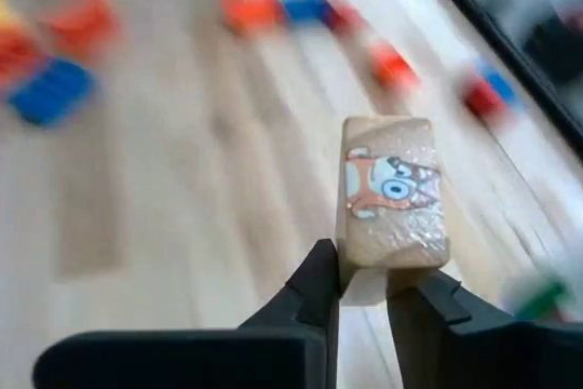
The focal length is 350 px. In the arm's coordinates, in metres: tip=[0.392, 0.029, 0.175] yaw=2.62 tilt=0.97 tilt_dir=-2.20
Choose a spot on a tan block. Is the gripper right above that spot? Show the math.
Tan block: pixel (394, 192)
Spot straight below the gripper: (363, 256)
Error right in the image ≈ -0.003 m
Error up in the image ≈ -0.004 m
Image right, in the arm's axes = (cos(yaw), sin(yaw)) = (cos(2.62), sin(2.62)) = (-0.867, 0.498)
Image up, in the arm's axes = (-sin(yaw), cos(yaw)) = (-0.498, -0.867)
Move = error right · image right + error up · image up = -0.003 · (-0.867, 0.498) + (-0.004) · (-0.498, -0.867) = (0.005, 0.002) m
New position = tip + move = (0.392, 0.029) + (0.005, 0.002) = (0.397, 0.031) m
Distance to move = √(0.005² + 0.002²) = 0.005 m
Lined up (within 0.02 m)? 0.005 < 0.02, so yes
